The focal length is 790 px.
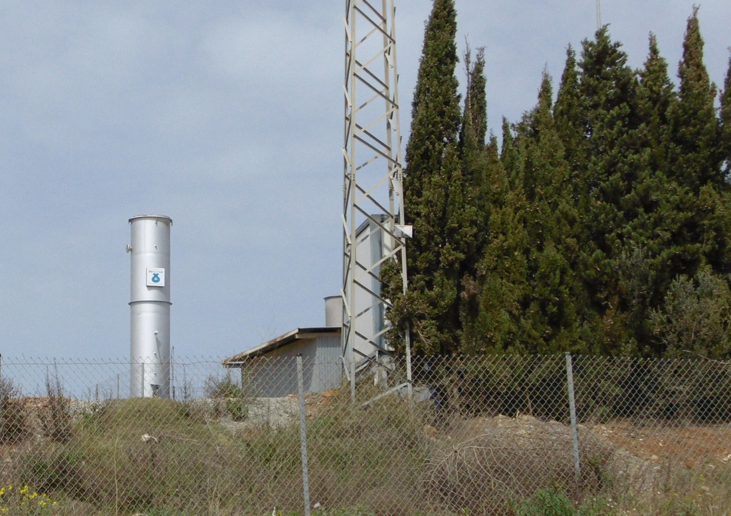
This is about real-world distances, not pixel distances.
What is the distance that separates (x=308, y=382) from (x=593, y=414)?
19.6ft

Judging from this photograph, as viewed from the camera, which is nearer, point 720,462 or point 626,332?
point 720,462

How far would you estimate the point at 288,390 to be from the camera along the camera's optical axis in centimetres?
1255

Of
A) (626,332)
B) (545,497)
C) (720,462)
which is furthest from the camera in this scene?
(626,332)

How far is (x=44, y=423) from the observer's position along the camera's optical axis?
7.27 meters

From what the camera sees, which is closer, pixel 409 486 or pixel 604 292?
pixel 409 486

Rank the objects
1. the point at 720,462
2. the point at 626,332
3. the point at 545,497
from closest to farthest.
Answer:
the point at 545,497
the point at 720,462
the point at 626,332

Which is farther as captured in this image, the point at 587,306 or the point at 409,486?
the point at 587,306

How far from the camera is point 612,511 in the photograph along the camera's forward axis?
7.05 metres

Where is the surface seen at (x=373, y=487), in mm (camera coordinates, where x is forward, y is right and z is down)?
(7262, 76, 2114)

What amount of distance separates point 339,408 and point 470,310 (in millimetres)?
4433

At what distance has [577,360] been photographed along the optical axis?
11109 millimetres

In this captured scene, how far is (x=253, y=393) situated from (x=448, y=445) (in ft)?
6.48

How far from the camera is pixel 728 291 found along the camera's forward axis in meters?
10.8

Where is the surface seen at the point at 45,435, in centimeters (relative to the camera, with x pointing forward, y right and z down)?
(721, -293, 162)

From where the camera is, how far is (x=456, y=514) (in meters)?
7.23

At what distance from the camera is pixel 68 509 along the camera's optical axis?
673 centimetres

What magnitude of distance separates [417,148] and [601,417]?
4914 mm

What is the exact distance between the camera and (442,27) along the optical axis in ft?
42.1

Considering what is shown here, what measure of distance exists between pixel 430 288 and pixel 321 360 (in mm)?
4137

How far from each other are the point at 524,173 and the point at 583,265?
167cm

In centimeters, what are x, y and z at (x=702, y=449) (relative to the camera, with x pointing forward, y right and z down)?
(882, 377, 214)

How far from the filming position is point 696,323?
1038cm
